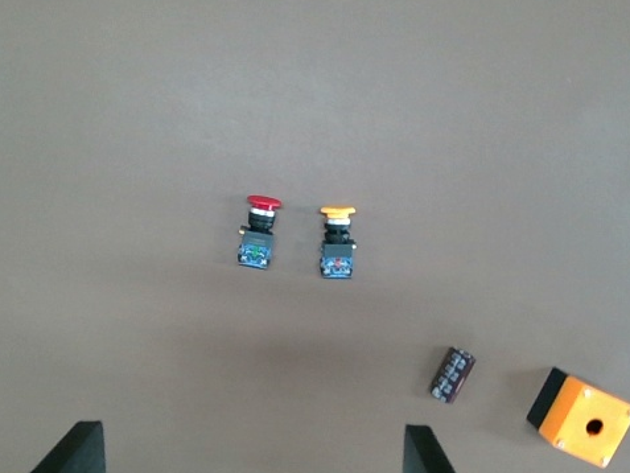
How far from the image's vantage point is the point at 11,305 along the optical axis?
0.58m

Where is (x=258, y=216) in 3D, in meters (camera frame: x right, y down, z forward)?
(-0.063, -0.022, 0.560)

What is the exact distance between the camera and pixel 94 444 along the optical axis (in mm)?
140

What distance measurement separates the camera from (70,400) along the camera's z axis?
593 millimetres

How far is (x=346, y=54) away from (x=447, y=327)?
0.34 meters

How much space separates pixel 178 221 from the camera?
58.2 centimetres

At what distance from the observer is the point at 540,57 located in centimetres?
59.4

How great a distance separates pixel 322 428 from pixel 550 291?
32.2 cm

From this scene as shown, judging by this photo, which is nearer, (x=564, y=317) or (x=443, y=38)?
(x=443, y=38)

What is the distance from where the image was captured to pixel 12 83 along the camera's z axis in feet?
1.81

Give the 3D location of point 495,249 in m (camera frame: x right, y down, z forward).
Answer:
(0.214, 0.015, 0.615)

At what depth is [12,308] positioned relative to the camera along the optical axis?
57.7cm

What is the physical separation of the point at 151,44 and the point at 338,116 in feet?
0.73

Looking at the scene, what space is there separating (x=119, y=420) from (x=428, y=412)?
14.89 inches

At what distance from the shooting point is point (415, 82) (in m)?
0.59

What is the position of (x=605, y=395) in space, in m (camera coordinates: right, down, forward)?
(0.328, 0.180, 0.582)

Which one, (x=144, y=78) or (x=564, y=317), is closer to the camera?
(x=144, y=78)

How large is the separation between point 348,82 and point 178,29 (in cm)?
19.5

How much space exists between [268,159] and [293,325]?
197 mm

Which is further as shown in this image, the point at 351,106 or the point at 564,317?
the point at 564,317

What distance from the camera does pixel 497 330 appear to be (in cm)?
62.6
